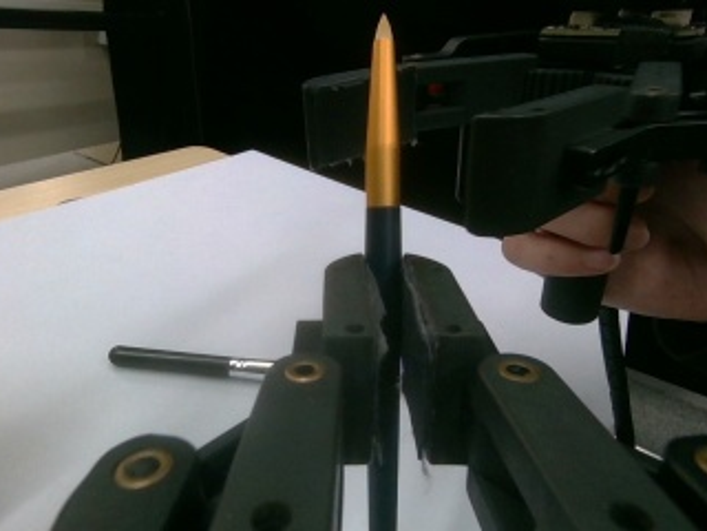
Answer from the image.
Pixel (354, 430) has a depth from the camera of 3.1 inches.
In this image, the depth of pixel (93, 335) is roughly 12.1 inches.
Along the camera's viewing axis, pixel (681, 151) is 4.2 inches out.
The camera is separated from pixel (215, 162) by 23.9 inches.
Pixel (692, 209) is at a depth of 7.8 inches.
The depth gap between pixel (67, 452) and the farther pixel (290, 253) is 8.2 inches.
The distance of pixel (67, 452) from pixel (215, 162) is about 17.2 inches.
